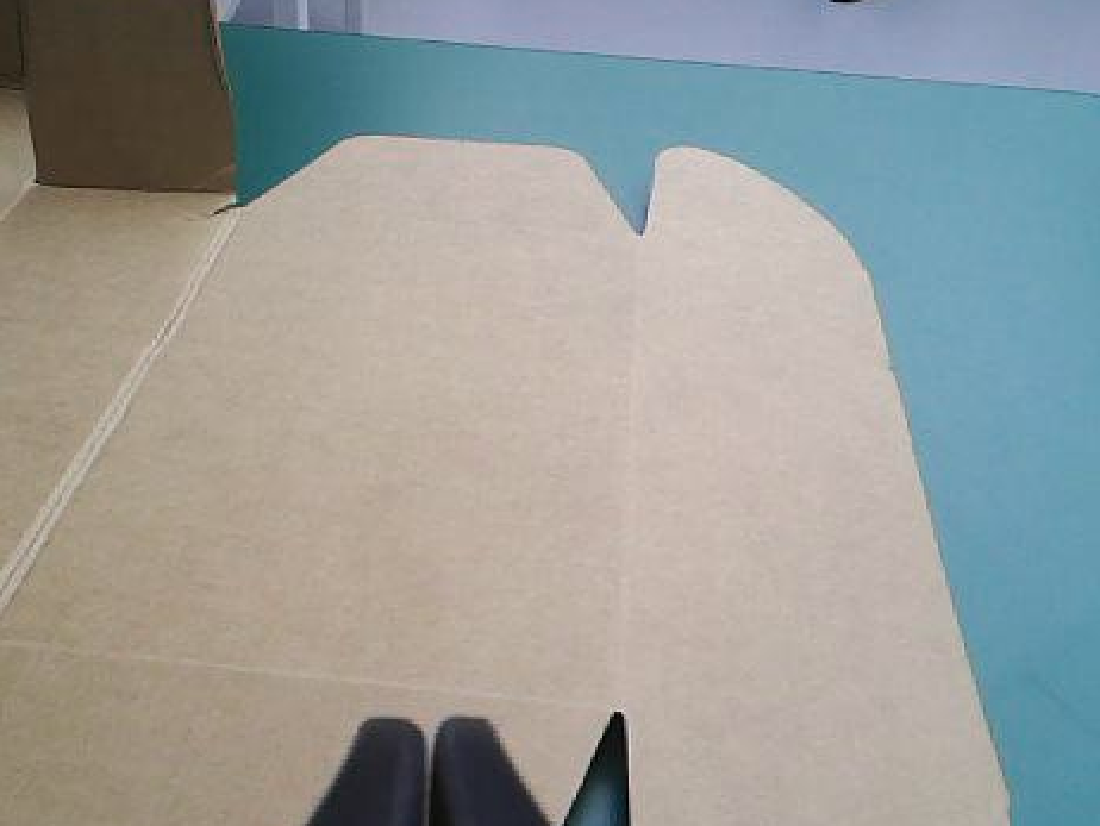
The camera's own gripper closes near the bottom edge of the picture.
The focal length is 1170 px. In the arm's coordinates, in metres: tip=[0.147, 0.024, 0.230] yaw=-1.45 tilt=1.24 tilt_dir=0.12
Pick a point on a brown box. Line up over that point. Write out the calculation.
Brown box: pixel (441, 432)
Spot straight below the gripper: below the picture
Gap right in the picture ≈ 0.010 m
Gap up in the picture ≈ 0.263 m
Picture right, in the arm's axes = (cos(yaw), sin(yaw)) = (cos(-1.45), sin(-1.45)) = (0.121, -0.993)
Picture up, in the arm's axes = (-sin(yaw), cos(yaw)) = (0.993, 0.121)
Move = gap right * picture right + gap up * picture up = 0.010 * (0.121, -0.993) + 0.263 * (0.993, 0.121) = (0.262, 0.022) m
New position = tip + move = (0.147, 0.024) + (0.262, 0.022) = (0.409, 0.046) m
Length of the move = sqrt(0.262^2 + 0.022^2) = 0.263 m
Lined up already (within 0.02 m)? 0.263 >= 0.02, so no
